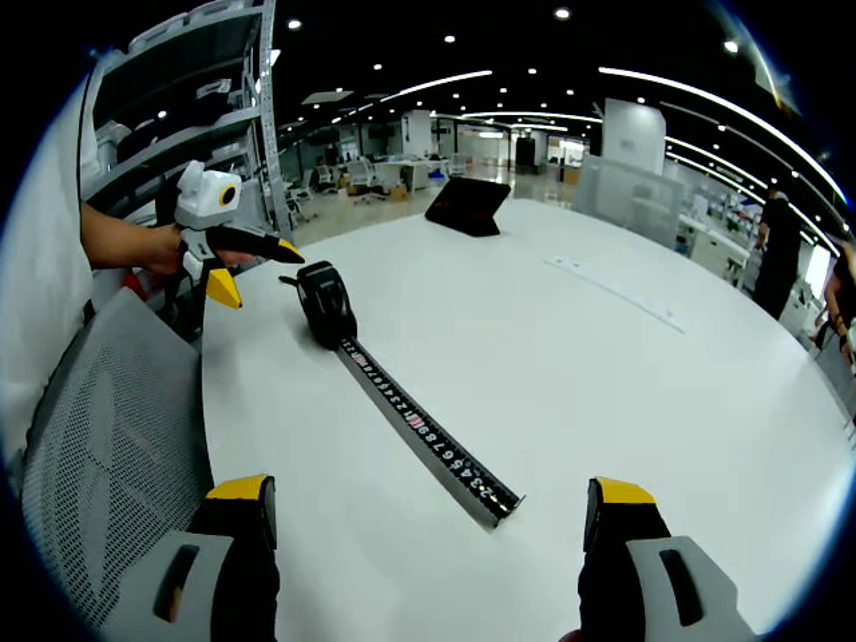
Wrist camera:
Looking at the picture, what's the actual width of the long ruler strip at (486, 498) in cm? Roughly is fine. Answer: 3
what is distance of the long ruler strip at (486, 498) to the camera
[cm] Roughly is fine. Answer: 16
